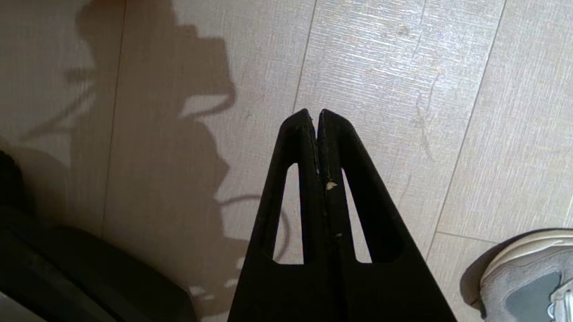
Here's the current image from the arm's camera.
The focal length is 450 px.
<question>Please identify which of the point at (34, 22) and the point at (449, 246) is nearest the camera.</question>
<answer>The point at (34, 22).</answer>
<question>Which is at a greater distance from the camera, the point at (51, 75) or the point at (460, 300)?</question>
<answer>The point at (460, 300).</answer>
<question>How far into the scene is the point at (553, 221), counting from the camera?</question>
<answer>Roughly 54.1 cm.</answer>
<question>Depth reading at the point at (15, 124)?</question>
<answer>Roughly 49.9 cm.</answer>
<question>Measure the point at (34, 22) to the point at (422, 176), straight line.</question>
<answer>Roughly 45.4 cm.</answer>
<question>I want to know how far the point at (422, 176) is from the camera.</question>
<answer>Roughly 52.2 cm.</answer>
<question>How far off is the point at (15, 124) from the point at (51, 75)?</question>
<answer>Roughly 7.4 cm.</answer>
